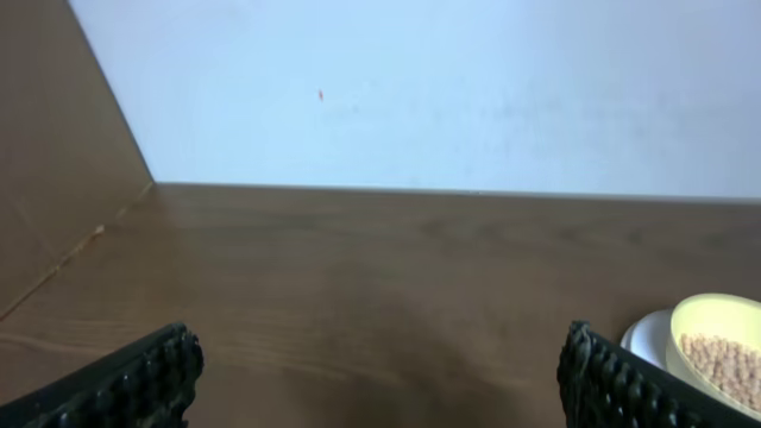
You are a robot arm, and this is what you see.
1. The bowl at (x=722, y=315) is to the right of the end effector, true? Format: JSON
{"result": true}
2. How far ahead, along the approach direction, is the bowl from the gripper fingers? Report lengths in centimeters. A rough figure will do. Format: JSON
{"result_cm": 20}
